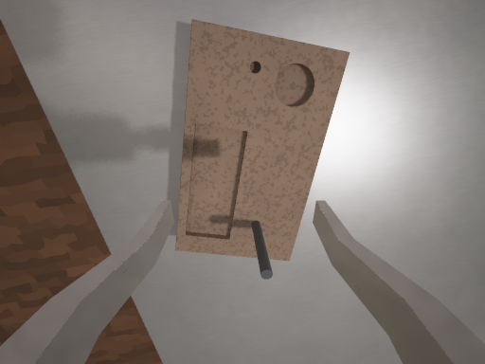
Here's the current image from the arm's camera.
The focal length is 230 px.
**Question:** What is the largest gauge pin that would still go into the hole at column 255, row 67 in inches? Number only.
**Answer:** 0.3

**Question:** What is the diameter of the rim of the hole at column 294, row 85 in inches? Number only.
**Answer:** 1.3

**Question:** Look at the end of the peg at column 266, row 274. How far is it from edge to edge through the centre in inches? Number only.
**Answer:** 0.3

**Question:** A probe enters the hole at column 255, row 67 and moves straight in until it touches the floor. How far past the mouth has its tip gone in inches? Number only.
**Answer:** 0.3

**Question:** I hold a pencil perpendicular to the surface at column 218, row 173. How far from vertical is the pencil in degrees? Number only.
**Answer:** 0

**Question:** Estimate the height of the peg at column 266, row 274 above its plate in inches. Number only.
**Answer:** 2.6

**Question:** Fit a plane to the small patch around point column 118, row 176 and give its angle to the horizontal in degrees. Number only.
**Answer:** 0

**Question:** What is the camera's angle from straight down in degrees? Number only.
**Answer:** 21

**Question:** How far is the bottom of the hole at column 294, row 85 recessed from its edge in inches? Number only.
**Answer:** 0.3

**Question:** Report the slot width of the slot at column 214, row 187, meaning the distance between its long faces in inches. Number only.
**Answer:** 1.7

